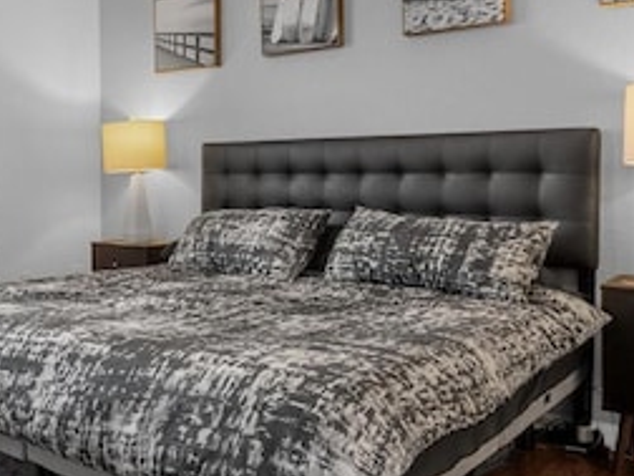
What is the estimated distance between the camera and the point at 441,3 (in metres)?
3.58

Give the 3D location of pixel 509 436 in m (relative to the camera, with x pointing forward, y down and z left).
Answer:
(2.51, 0.59, -0.54)

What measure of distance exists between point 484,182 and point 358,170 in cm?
60

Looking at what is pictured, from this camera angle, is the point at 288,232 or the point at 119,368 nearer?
the point at 119,368

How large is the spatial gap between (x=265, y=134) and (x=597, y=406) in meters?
1.97

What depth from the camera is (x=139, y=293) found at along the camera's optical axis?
113 inches

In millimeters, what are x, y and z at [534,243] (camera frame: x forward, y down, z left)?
(3073, 6, -767)

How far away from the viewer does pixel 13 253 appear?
429 cm

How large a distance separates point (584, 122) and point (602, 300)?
77 cm

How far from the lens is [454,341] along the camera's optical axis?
7.26ft

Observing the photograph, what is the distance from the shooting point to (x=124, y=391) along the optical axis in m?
1.88

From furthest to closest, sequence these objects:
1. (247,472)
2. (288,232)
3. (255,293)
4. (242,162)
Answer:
(242,162)
(288,232)
(255,293)
(247,472)

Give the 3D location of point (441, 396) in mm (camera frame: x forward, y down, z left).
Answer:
(1981, 377, -277)

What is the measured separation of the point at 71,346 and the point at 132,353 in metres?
0.21

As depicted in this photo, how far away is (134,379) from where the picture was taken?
6.20 feet

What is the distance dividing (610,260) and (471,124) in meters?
0.78

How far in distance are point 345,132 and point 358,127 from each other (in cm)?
7

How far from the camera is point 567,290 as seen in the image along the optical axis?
10.9 feet

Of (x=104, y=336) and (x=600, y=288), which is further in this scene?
(x=600, y=288)

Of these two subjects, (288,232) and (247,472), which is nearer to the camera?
(247,472)

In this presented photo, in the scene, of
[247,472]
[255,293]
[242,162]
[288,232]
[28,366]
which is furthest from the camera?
[242,162]

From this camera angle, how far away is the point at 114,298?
2723 millimetres

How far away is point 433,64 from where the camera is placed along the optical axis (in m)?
3.66
